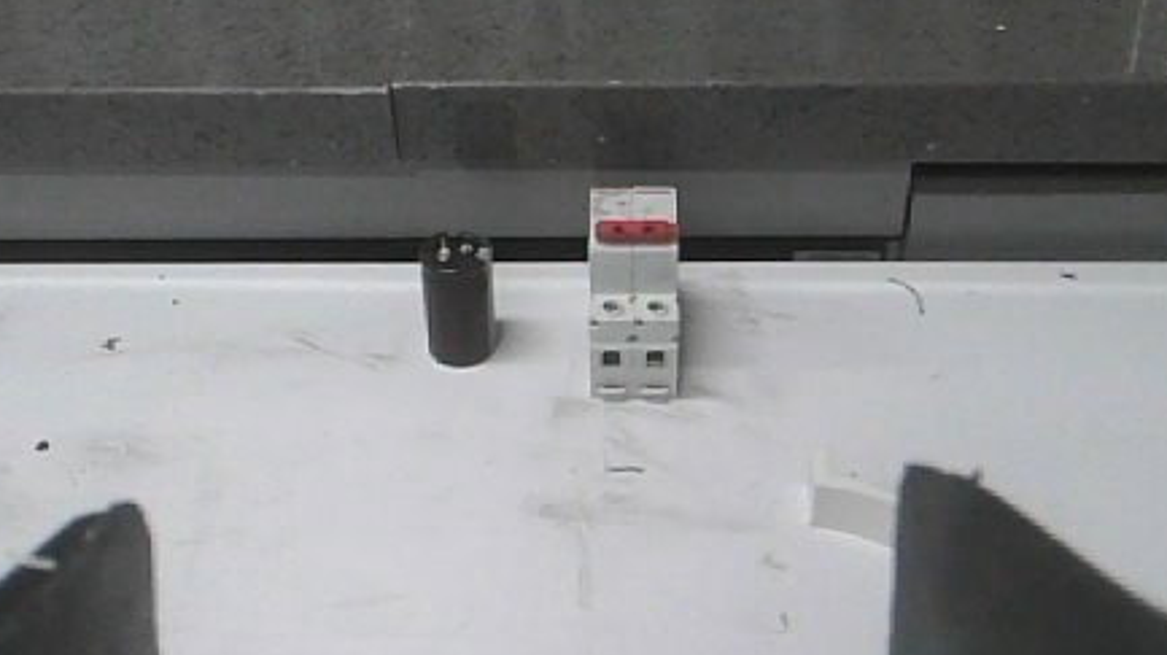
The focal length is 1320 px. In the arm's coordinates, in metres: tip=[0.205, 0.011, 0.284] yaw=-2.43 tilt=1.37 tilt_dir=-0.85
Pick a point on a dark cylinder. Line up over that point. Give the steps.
Dark cylinder: at (454, 260)
Spot straight below the gripper: below the picture
Offset right in the picture ≈ -0.042 m
Offset up in the picture ≈ 0.371 m
Picture right, in the arm's axes = (cos(yaw), sin(yaw)) = (cos(-2.43), sin(-2.43)) = (-0.757, -0.653)
Picture up, in the arm's axes = (-sin(yaw), cos(yaw)) = (0.653, -0.757)
Move = offset right × picture right + offset up × picture up = -0.042 × (-0.757, -0.653) + 0.371 × (0.653, -0.757) = (0.274, -0.253) m
Goal = tip + move = (0.205, 0.011) + (0.274, -0.253) = (0.479, -0.242) m
Length of the move = √(0.274² + (-0.253)²) = 0.373 m
Lined up before moving (within 0.02 m)? 0.373 ≥ 0.02, so no
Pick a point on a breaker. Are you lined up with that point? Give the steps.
Breaker: at (634, 225)
Spot straight below the gripper: below the picture
Offset right in the picture ≈ 0.032 m
Offset up in the picture ≈ 0.358 m
Picture right, in the arm's axes = (cos(yaw), sin(yaw)) = (cos(-2.43), sin(-2.43)) = (-0.757, -0.653)
Picture up, in the arm's axes = (-sin(yaw), cos(yaw)) = (0.653, -0.757)
Move = offset right × picture right + offset up × picture up = 0.032 × (-0.757, -0.653) + 0.358 × (0.653, -0.757) = (0.210, -0.292) m
Goal = tip + move = (0.205, 0.011) + (0.210, -0.292) = (0.415, -0.281) m
Length of the move = √(0.210² + (-0.292)²) = 0.360 m
Lined up (within 0.02 m)? 0.360 ≥ 0.02, so no
